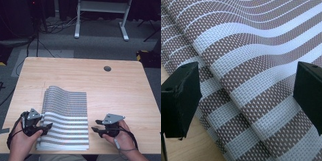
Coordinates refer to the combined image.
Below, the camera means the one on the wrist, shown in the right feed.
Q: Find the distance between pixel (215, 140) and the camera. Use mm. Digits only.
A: 133
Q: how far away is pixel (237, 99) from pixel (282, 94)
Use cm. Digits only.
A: 3.1
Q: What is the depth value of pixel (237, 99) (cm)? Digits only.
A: 11.3
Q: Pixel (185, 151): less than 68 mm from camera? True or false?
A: False
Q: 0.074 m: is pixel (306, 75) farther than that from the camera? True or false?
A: True
